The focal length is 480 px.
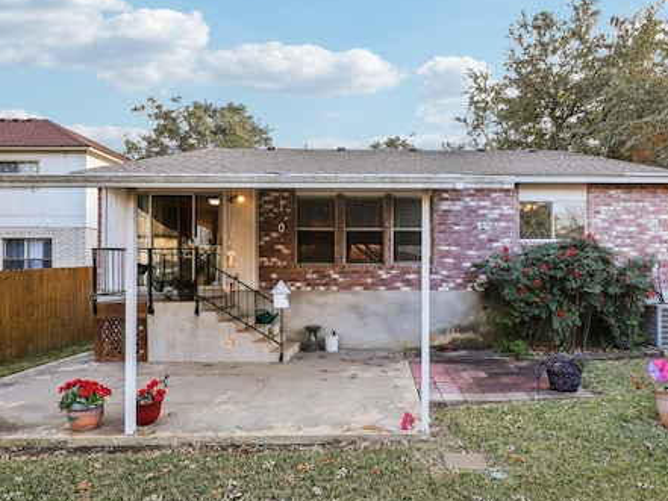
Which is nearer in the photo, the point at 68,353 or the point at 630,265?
the point at 630,265

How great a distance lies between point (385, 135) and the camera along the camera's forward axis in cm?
2761

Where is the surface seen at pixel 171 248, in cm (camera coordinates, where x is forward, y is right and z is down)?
(922, -296, -4)

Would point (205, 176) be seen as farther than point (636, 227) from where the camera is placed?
No

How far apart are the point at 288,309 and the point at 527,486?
634 centimetres

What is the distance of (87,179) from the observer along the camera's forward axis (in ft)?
17.6

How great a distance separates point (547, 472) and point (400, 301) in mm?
5570

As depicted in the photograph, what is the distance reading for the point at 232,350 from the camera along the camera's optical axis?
334 inches

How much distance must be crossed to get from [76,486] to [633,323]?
8.68m

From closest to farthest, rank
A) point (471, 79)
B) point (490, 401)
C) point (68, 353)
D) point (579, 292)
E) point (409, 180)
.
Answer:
point (409, 180) → point (490, 401) → point (579, 292) → point (68, 353) → point (471, 79)

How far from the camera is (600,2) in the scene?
14.4 meters

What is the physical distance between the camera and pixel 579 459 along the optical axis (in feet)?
13.8

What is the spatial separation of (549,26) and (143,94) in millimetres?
17077

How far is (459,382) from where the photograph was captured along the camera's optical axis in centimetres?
691

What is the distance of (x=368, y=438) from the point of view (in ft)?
16.2

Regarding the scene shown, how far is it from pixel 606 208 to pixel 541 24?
9.24 meters

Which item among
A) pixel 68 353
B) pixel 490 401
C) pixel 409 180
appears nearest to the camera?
pixel 409 180

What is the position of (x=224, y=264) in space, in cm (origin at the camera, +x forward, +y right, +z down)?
(946, -206, 25)

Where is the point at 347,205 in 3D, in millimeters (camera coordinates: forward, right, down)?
(9707, 302, -936)

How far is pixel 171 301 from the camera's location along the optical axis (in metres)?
8.70

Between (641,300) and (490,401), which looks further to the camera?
(641,300)

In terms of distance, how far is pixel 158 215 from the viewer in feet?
30.5

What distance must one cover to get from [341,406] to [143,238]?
5369mm
